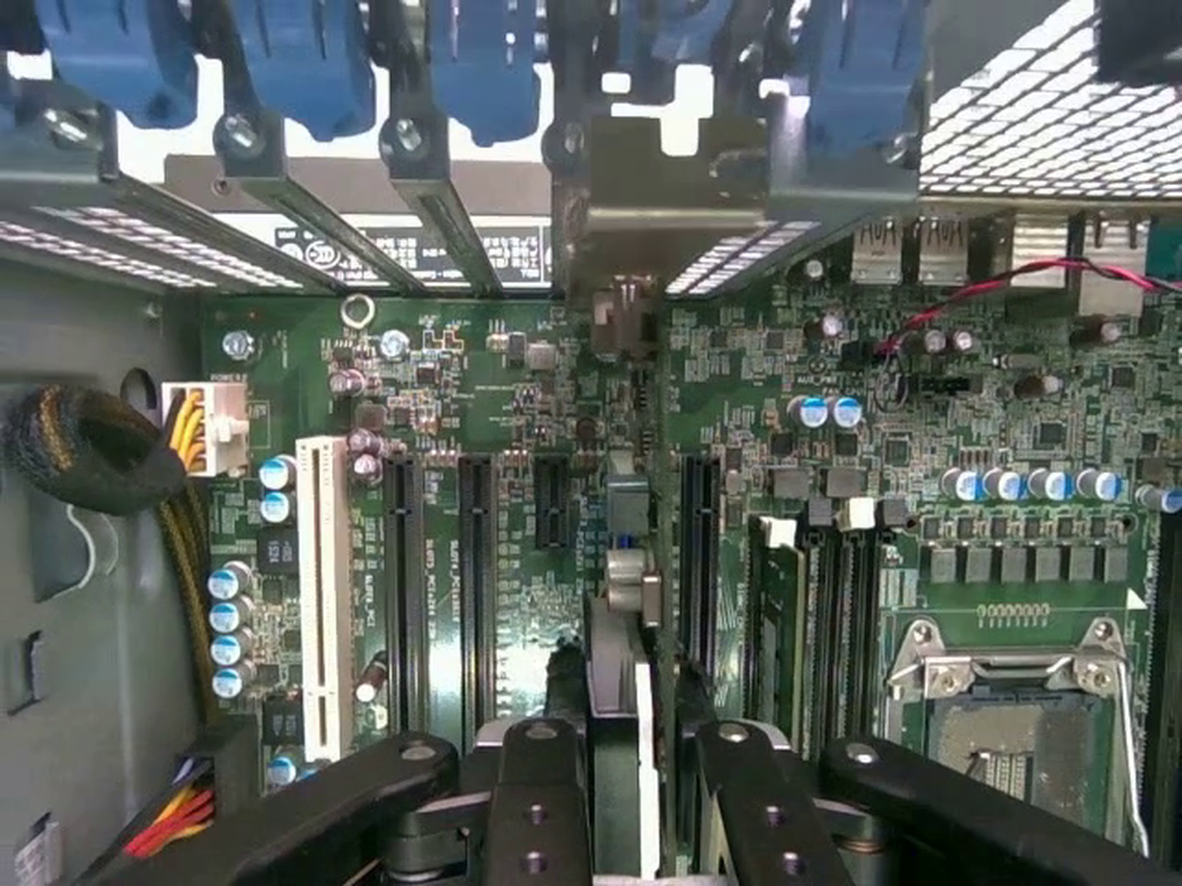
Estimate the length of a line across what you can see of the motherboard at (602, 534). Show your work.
Real size ≈ 27.5 cm
Opposite edges: (210, 510), (1156, 569)
Size in the image = √((1156 − 210)² + (569 − 510)²) = 948 px
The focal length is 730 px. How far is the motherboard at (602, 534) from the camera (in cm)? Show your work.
Distance from the camera = focal length × real size ÷ size in the image = 730 × 27.5 ÷ 948 = 21.2 cm
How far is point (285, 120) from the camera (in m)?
0.088
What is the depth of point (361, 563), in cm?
20.2
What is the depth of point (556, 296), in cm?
19.9
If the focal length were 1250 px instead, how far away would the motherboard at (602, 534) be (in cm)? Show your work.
Distance from the camera = focal length × real size ÷ size in the image = 1250 × 27.5 ÷ 948 = 36.3 cm
